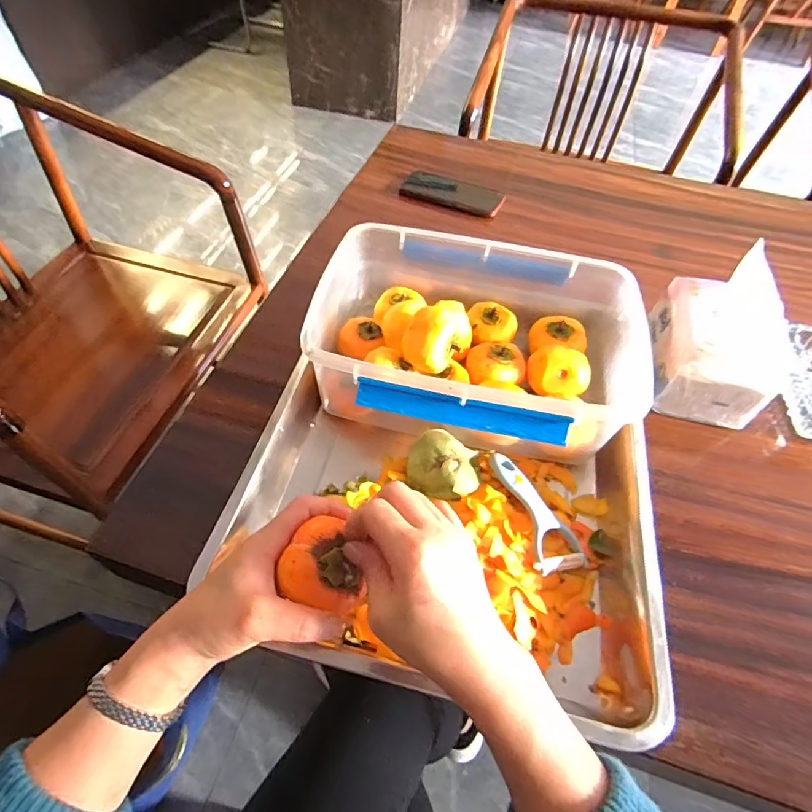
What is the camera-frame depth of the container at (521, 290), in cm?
49.2
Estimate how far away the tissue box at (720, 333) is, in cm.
51.2
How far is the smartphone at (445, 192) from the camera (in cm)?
78.9
